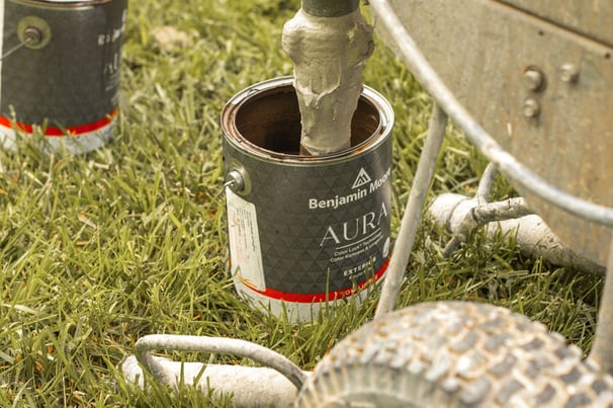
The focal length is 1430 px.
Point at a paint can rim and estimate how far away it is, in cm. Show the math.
Location: (301, 159)
Opposite edges: (221, 123), (390, 131)
Apparent span = √((390 - 221)² + (131 - 123)²) = 169 px
Real span ≈ 17.4 cm
Distance from the camera = focal length · real span / apparent span = 1430 · 17.4 / 169 = 147.2 cm
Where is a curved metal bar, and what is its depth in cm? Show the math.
Location: (215, 346)
Opposite edges: (137, 342), (304, 375)
Apparent span = √((304 - 137)² + (375 - 342)²) = 170 px
Real span ≈ 15.4 cm
Distance from the camera = focal length · real span / apparent span = 1430 · 15.4 / 170 = 129.5 cm
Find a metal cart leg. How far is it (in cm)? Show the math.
Location: (413, 211)
Opposite edges: (380, 316), (441, 109)
Apparent span = √((441 - 380)² + (316 - 109)²) = 216 px
Real span ≈ 18.3 cm
Distance from the camera = focal length · real span / apparent span = 1430 · 18.3 / 216 = 121.2 cm
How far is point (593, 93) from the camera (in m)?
1.10
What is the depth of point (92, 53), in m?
1.74
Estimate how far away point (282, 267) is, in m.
1.47
